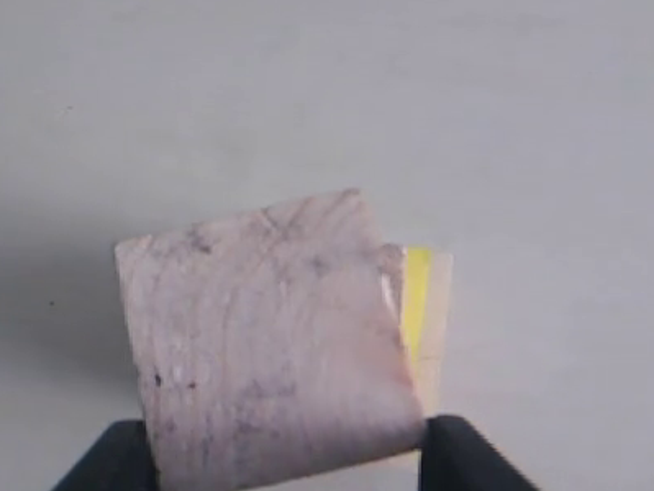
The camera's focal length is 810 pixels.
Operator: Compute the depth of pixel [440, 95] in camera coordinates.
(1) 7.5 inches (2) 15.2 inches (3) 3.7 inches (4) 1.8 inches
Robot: 2
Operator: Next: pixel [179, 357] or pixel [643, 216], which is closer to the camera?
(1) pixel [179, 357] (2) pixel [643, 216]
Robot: 1
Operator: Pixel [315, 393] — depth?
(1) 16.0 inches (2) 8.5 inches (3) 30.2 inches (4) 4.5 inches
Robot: 4
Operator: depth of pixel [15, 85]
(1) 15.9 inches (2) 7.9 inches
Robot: 1
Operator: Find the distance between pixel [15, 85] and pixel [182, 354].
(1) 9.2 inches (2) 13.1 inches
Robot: 2
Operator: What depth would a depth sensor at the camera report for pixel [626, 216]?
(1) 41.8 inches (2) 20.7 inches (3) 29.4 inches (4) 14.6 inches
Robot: 4
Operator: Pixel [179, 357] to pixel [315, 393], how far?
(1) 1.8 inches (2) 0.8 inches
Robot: 2
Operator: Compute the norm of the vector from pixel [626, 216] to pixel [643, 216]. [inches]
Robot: 0.3 inches
